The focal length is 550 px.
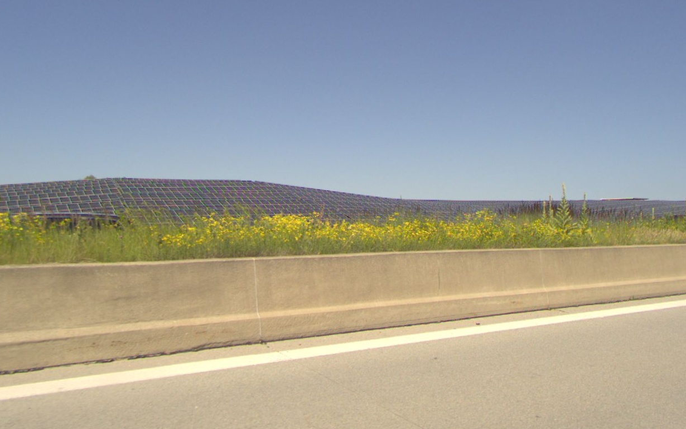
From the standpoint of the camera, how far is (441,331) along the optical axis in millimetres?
6811

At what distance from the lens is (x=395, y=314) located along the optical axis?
720 cm

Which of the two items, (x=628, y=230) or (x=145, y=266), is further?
(x=628, y=230)

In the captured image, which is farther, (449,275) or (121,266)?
(449,275)

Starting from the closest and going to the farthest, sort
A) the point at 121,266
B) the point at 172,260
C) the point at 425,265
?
the point at 121,266
the point at 172,260
the point at 425,265

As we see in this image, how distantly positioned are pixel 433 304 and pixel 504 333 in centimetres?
106

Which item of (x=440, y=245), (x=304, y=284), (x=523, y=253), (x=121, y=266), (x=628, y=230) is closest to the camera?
(x=121, y=266)

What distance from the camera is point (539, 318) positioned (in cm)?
781

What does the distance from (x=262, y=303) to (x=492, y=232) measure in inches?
170

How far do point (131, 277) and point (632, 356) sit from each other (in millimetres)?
5261

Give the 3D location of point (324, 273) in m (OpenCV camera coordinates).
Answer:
(-0.23, 0.69, 6.73)

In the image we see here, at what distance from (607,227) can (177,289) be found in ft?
30.8

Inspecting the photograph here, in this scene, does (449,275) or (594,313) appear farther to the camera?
(594,313)

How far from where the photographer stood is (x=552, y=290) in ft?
29.4

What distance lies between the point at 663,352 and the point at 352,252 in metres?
3.56

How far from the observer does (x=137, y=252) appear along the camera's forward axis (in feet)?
19.5

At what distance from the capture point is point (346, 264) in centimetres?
691

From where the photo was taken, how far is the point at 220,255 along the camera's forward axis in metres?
6.25

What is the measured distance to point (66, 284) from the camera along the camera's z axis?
200 inches

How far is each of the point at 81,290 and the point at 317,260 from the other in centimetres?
269

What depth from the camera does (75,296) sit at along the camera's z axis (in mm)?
5107

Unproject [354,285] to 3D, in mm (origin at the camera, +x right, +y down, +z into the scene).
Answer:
(132, 859, 6957)

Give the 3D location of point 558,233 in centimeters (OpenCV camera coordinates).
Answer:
(362, 31, 955)
